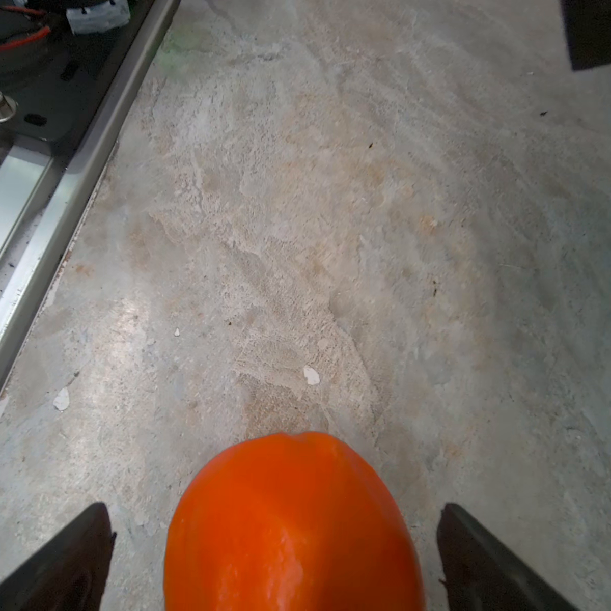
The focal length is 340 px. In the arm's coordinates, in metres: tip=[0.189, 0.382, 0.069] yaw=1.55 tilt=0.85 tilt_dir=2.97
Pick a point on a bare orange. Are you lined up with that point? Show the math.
Bare orange: at (291, 540)
Going straight down, the gripper lands at: (270, 519)
Gap right in the image ≈ 0.001 m
Gap up in the image ≈ -0.002 m
Image right, in the arm's axes = (cos(yaw), sin(yaw)) = (cos(1.55), sin(1.55)) = (0.021, 1.000)
Image up, in the arm's axes = (-sin(yaw), cos(yaw)) = (-1.000, 0.021)
Move = gap right · image right + gap up · image up = 0.001 · (0.021, 1.000) + (-0.002) · (-1.000, 0.021) = (0.002, 0.001) m
New position = tip + move = (0.189, 0.382) + (0.002, 0.001) = (0.191, 0.383) m
Distance to move = √(0.002² + 0.001²) = 0.002 m
Lined up (within 0.02 m)? 0.002 < 0.02, so yes
